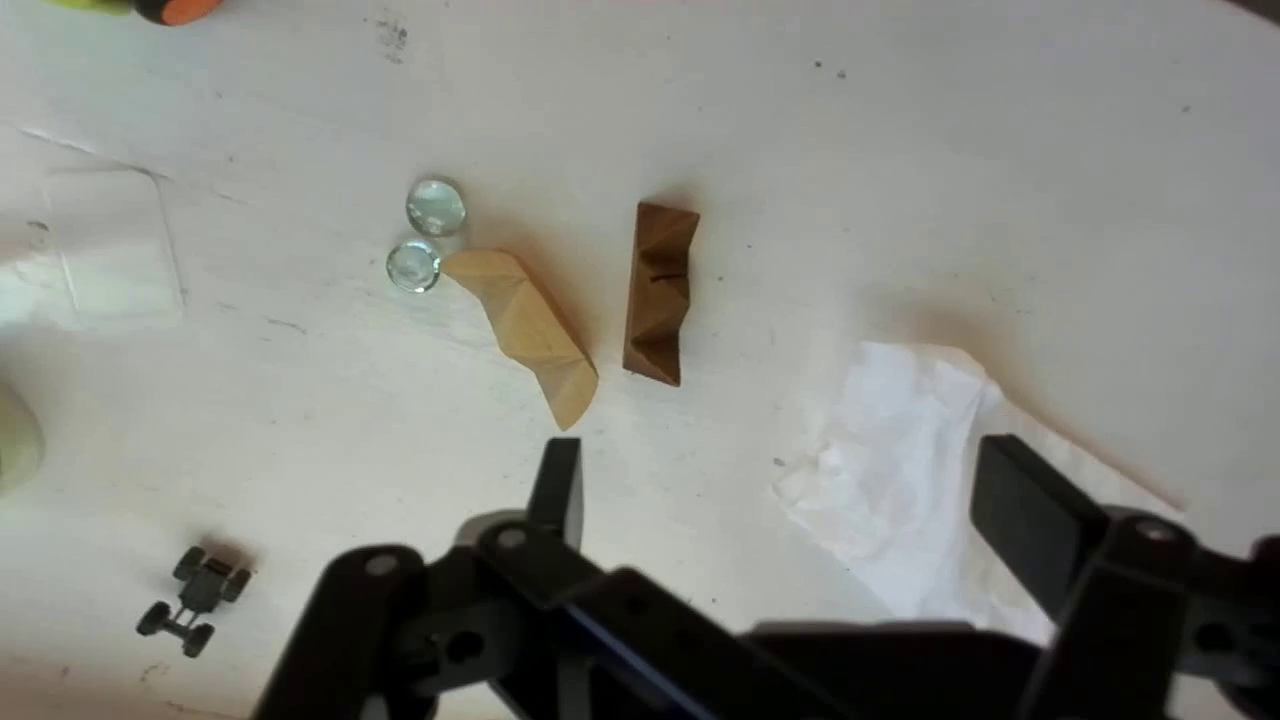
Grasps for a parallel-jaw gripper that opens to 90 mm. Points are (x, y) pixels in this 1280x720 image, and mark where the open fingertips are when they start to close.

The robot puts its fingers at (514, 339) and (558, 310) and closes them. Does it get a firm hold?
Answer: No

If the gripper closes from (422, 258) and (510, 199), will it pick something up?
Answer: No

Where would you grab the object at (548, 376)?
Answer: [[479, 352], [586, 286]]

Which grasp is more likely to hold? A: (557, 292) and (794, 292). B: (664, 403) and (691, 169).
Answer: B

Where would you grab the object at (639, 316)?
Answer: [[600, 285], [713, 295]]

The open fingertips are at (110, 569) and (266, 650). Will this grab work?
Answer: Yes

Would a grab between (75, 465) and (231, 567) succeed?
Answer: No

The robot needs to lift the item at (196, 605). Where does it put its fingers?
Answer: [[128, 605], [273, 574]]

